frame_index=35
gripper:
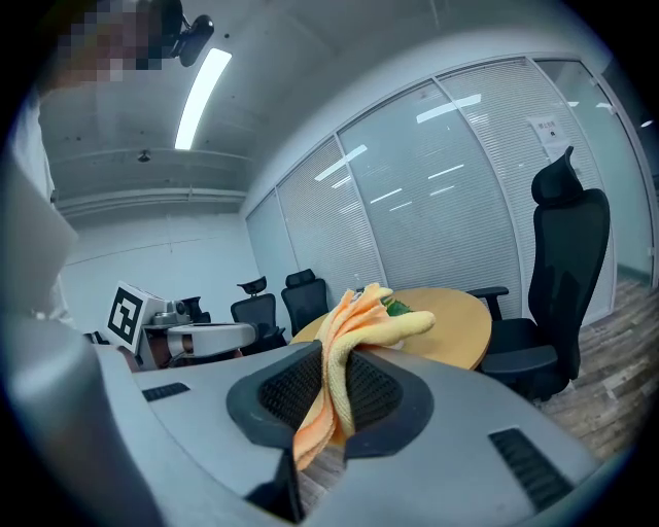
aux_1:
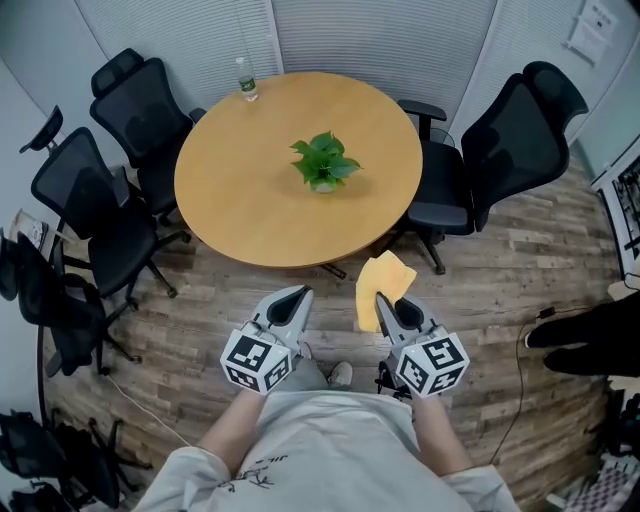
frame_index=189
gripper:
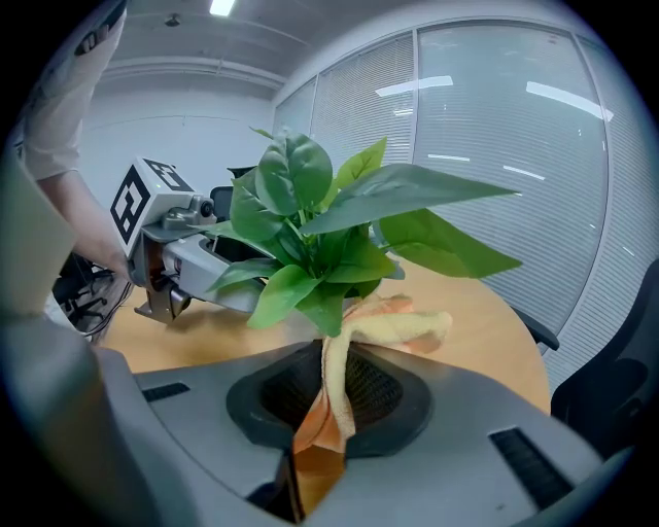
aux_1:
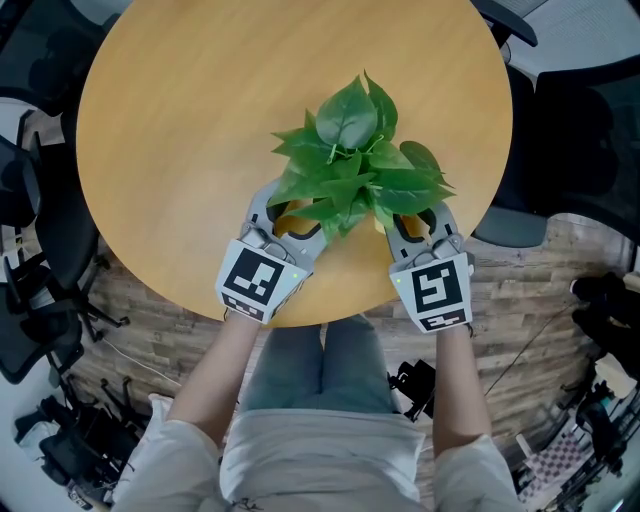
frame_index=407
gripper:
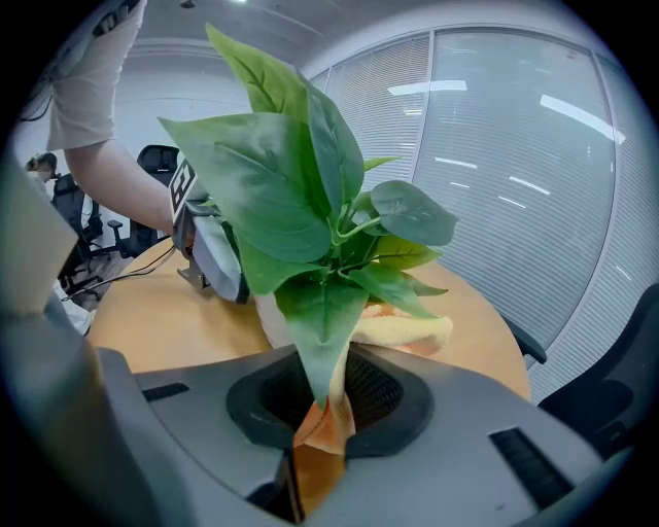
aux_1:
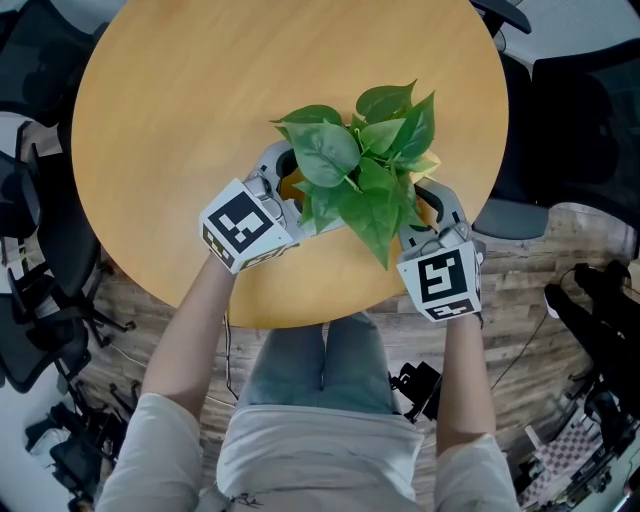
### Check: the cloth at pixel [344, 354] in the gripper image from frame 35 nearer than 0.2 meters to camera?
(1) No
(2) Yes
(2) Yes

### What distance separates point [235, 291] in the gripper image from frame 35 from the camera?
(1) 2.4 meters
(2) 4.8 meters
(1) 2.4 meters

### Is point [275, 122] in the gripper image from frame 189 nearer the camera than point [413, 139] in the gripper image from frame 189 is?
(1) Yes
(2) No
(2) No

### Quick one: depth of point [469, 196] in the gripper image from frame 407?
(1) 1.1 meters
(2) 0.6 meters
(2) 0.6 meters

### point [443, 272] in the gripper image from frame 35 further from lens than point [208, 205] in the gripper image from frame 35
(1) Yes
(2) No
(2) No

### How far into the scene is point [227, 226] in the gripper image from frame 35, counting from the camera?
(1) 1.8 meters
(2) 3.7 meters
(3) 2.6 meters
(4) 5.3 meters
(3) 2.6 meters

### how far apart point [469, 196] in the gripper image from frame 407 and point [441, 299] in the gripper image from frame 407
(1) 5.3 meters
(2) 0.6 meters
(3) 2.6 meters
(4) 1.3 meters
(2) 0.6 meters

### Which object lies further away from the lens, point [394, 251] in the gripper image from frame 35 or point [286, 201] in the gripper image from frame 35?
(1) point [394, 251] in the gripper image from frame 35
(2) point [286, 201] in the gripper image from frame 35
(2) point [286, 201] in the gripper image from frame 35

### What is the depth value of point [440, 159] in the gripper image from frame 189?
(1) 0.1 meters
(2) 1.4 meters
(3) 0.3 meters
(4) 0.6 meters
(4) 0.6 meters

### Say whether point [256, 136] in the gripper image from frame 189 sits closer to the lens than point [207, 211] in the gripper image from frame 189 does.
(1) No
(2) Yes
(1) No

